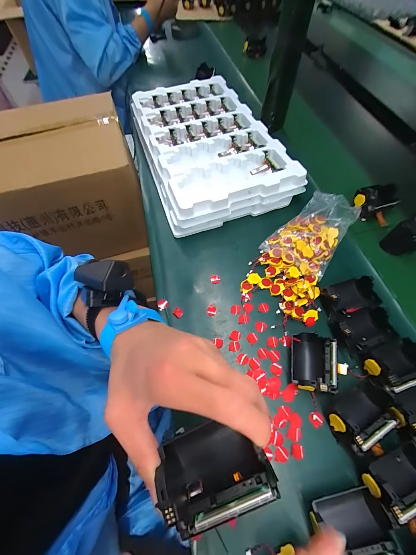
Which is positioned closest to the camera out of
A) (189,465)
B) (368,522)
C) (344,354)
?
(189,465)

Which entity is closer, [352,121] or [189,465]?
[189,465]

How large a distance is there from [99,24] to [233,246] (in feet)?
3.143

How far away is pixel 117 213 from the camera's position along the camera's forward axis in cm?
56.4

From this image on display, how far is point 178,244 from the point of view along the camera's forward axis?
448 millimetres

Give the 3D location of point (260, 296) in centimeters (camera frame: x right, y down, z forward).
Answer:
(8.5, 3.1, 38.5)

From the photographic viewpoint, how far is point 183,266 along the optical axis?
1.408ft

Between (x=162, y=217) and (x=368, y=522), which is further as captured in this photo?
(x=162, y=217)

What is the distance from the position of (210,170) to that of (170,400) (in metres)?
0.410

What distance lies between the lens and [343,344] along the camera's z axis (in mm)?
341

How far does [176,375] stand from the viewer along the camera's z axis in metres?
0.145

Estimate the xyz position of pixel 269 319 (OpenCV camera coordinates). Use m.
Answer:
(0.094, 0.064, 0.365)

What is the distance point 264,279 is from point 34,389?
0.323m

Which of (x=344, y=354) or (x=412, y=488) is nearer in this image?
(x=412, y=488)

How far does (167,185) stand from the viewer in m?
0.445

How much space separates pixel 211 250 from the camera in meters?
0.440

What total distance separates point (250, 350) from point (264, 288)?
103 mm

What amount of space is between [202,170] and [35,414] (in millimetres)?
420

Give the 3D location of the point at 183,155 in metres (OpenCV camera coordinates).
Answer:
(-0.049, -0.248, 0.483)

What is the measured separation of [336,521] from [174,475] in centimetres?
20.7

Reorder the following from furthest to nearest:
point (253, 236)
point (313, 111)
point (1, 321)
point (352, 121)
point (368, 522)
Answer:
point (352, 121), point (313, 111), point (253, 236), point (368, 522), point (1, 321)

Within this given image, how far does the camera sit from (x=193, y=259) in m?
0.434

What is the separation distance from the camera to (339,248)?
0.407 m
